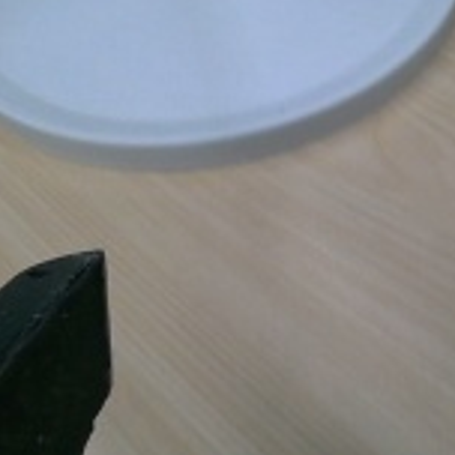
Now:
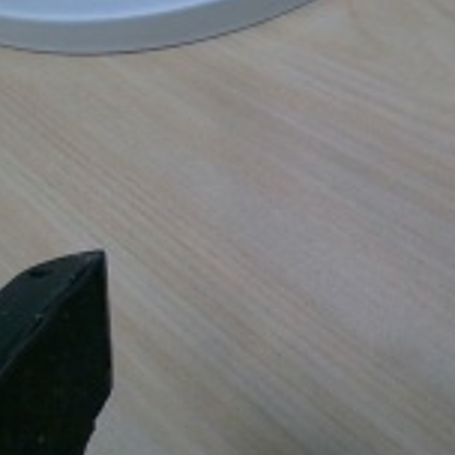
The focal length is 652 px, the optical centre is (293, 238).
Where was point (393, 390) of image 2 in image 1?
out of view
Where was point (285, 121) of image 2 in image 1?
[316, 246]
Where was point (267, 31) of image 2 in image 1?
[301, 157]
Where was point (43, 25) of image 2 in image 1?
[100, 145]
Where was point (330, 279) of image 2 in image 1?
[354, 402]
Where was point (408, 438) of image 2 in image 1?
out of view
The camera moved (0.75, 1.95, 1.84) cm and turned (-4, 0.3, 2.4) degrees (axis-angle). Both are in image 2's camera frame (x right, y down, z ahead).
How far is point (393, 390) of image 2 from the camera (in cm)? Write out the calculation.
Match in image 1: out of view, so can't triangulate
Depth by eye ≈ 13.1 cm
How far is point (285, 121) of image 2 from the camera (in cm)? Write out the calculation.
Match in image 1: (316, 246)
Lens distortion: small
Without the rotation = (316, 246) rotated by (4, -0.3, -2.4) degrees = (312, 200)
Parallax in y = 200 - 121 = 79 px
Pixels from centre = 200 - 238 = -38 px
Depth = (focal length · move down - pixels from centre · move ahead) / parallax = (652 · 1.95 - (-38) · 1.84) / 79 = (1271.4 - (-69.92)) / 79 = 1341.32 / 79 = 17.0 cm
